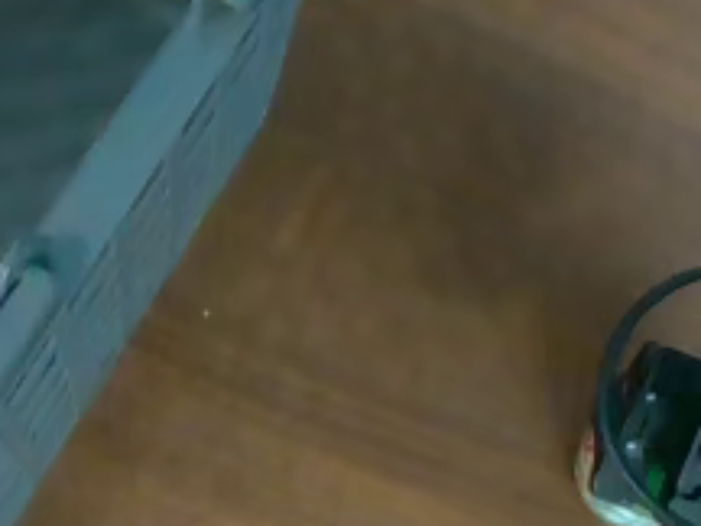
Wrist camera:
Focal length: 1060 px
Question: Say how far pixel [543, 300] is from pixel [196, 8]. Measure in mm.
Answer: 333

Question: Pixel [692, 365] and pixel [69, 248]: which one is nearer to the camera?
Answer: pixel [69, 248]

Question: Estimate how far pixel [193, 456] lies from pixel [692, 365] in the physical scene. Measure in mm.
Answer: 259

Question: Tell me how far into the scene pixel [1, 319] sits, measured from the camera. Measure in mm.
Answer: 272

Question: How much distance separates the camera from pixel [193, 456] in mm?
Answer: 544

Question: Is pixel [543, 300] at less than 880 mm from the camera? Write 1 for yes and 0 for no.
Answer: 1

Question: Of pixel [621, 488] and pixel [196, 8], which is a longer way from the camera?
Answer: pixel [621, 488]

